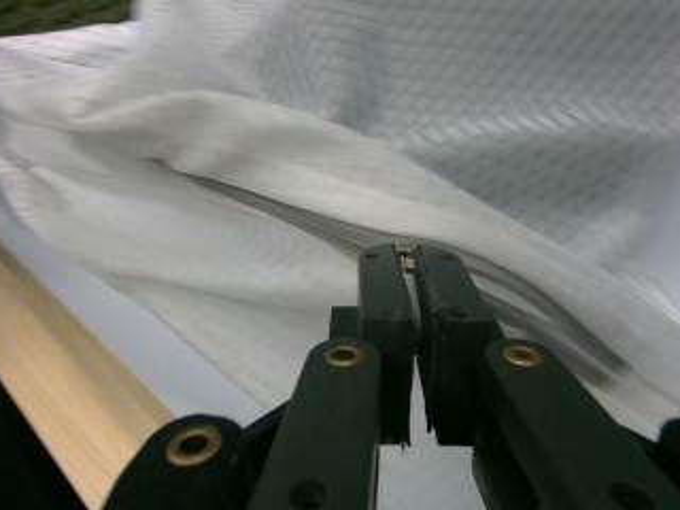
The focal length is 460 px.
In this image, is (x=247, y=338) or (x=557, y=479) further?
(x=247, y=338)

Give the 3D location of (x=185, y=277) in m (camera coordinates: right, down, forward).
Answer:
(-0.064, 0.009, 0.196)

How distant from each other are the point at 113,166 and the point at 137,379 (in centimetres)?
10.4

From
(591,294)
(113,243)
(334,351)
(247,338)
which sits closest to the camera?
(334,351)

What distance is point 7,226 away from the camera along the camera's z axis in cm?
32.0

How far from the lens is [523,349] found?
2.72 inches

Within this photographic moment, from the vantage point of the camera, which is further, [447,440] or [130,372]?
[130,372]

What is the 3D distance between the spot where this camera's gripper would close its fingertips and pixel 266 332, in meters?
0.086

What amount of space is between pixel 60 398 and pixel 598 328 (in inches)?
9.81

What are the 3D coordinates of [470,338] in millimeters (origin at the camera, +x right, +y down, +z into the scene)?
(21, 14, 73)

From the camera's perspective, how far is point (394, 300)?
0.081 meters

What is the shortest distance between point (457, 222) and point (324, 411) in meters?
0.085

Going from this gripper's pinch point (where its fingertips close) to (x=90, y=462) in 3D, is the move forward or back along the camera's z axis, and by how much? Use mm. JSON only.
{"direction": "forward", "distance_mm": 103}

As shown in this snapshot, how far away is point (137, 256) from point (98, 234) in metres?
0.022

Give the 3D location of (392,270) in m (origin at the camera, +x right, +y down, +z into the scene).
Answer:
(0.011, 0.003, 0.092)

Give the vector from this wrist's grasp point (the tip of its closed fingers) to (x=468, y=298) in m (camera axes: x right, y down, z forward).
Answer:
(0.007, 0.001, -0.033)

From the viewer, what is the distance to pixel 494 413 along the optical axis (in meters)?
0.063

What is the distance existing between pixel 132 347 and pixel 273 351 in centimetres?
8.7

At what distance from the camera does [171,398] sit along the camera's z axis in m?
0.204

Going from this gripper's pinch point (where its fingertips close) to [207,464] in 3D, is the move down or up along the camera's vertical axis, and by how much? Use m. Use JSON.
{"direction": "down", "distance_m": 0.018}

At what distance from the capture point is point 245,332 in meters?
0.185

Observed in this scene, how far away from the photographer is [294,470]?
4.9 cm

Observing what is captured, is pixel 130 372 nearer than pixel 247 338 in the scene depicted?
No

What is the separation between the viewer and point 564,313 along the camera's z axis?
0.432 feet

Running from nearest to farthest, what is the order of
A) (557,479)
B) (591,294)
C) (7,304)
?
(557,479), (591,294), (7,304)

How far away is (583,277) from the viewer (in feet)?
0.421
